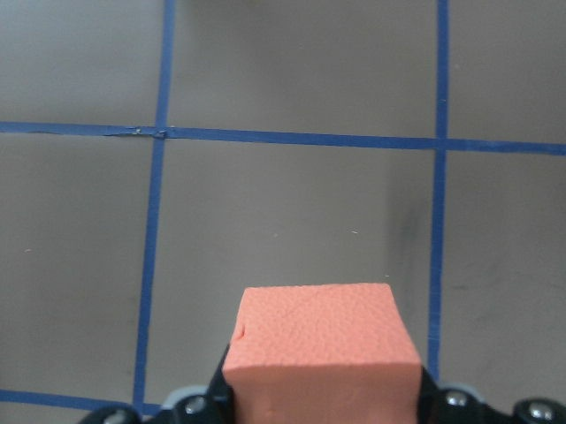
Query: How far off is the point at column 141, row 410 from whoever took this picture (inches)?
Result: 13.6 inches
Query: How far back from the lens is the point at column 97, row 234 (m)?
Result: 0.358 metres
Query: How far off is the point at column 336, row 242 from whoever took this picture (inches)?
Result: 13.6 inches
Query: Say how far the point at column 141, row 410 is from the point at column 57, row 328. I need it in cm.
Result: 10.2 centimetres
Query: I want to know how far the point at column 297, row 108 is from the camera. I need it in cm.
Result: 35.3 centimetres
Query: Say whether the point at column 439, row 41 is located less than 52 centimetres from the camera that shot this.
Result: yes
